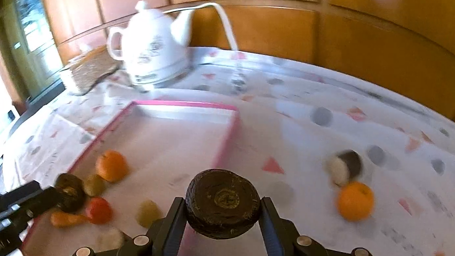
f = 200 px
Query: In the real world, how wide is the dark round fruit seen at (223, 206)? Round it.
Result: It's about 4 centimeters across.
Query: Range to the dark round fruit seen at (223, 206)? Round it.
Result: It's about 10 centimeters away.
Query: How far back from the lens is the pink-rimmed tray seen at (167, 142)? Round it.
Result: It's 27 centimeters away.
